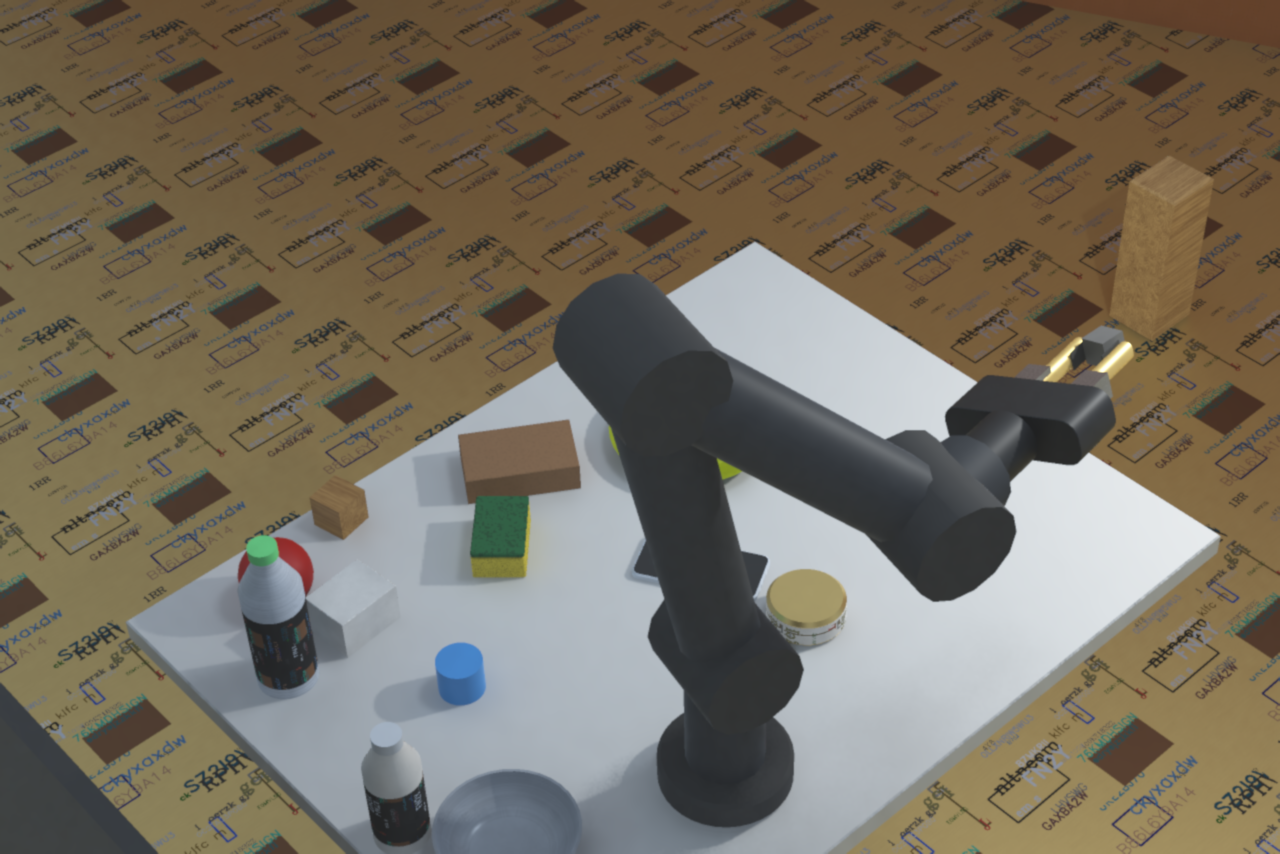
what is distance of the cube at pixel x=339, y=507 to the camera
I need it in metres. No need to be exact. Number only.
2.4
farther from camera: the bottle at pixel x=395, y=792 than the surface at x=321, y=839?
No
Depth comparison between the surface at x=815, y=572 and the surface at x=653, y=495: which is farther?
surface at x=815, y=572
